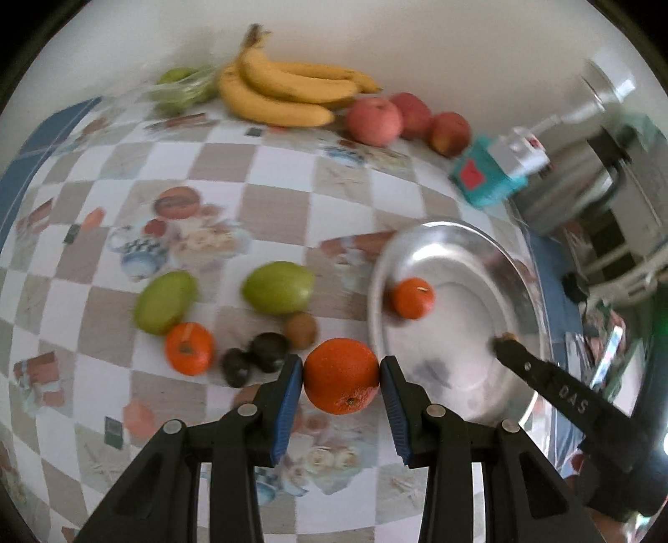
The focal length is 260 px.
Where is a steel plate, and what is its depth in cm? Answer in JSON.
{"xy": [471, 250], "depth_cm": 26.1}
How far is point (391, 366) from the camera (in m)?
0.102
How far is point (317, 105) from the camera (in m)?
0.255
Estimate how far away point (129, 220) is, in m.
0.175
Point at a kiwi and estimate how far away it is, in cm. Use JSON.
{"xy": [301, 331], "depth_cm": 17.1}
